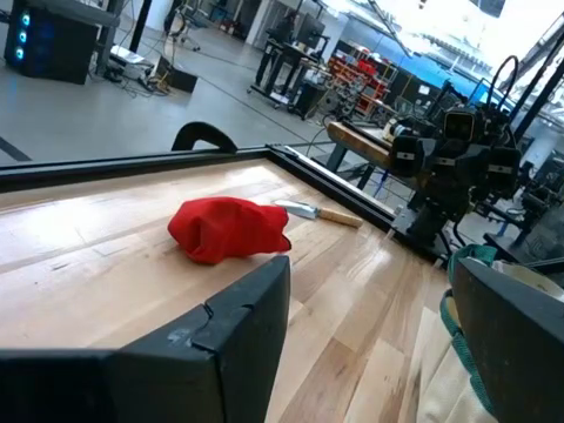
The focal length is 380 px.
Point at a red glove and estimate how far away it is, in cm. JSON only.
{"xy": [222, 227], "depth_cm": 38.4}
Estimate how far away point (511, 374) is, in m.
0.078
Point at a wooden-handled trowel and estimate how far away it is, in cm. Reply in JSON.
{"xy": [301, 209], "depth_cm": 61.6}
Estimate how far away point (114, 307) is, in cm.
29.3
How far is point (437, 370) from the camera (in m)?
0.414
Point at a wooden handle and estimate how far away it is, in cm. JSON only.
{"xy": [329, 215], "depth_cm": 65.4}
